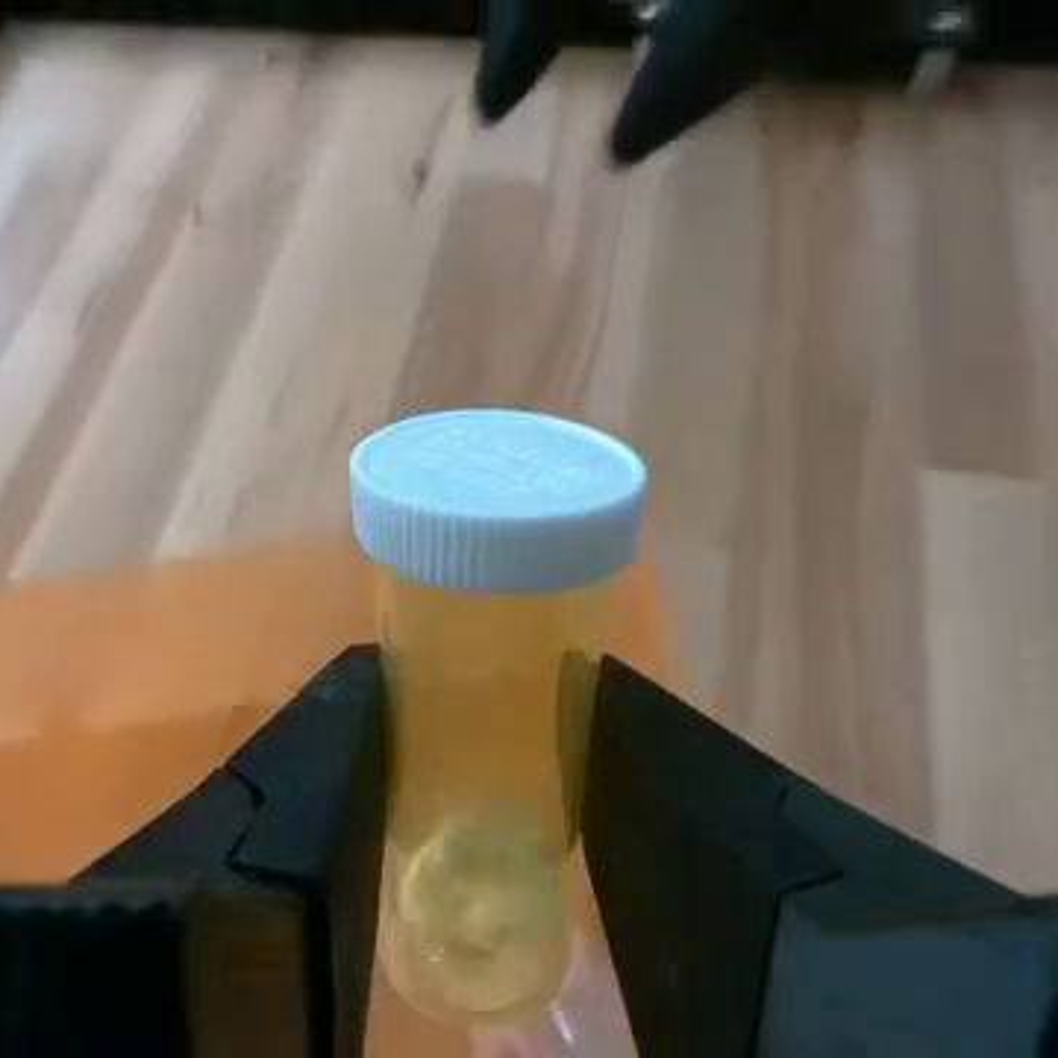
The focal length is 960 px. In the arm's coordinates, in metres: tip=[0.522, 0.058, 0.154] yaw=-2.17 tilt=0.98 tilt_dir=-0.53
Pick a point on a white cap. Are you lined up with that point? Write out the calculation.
White cap: at (498, 492)
Where the gripper would land if it went straight down: (491, 703)
Offset right in the picture: about 0.002 m
Offset up in the picture: about 0.005 m
Picture right, in the arm's axes = (cos(yaw), sin(yaw)) = (cos(-2.17), sin(-2.17)) = (-0.564, -0.826)
Picture up, in the arm's axes = (-sin(yaw), cos(yaw)) = (0.826, -0.564)
Move = offset right * picture right + offset up * picture up = 0.002 * (-0.564, -0.826) + 0.005 * (0.826, -0.564) = (0.003, -0.004) m
Target = tip + move = (0.522, 0.058) + (0.003, -0.004) = (0.525, 0.054) m
Length of the move = sqrt(0.003^2 + (-0.004)^2) = 0.005 m
Lined up (within 0.02 m)? 0.005 < 0.02, so yes
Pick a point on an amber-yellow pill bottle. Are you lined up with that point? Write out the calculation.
Amber-yellow pill bottle: at (474, 733)
Where the gripper would land if it went straight down: (491, 703)
Offset right in the picture: about -0.002 m
Offset up in the picture: about -0.010 m
Picture right, in the arm's axes = (cos(yaw), sin(yaw)) = (cos(-2.17), sin(-2.17)) = (-0.564, -0.826)
Picture up, in the arm's axes = (-sin(yaw), cos(yaw)) = (0.826, -0.564)
Move = offset right * picture right + offset up * picture up = -0.002 * (-0.564, -0.826) + (-0.010) * (0.826, -0.564) = (-0.007, 0.007) m
Target = tip + move = (0.522, 0.058) + (-0.007, 0.007) = (0.515, 0.065) m
Length of the move = sqrt((-0.007)^2 + 0.007^2) = 0.010 m
Lined up (within 0.02 m)? 0.010 < 0.02, so yes
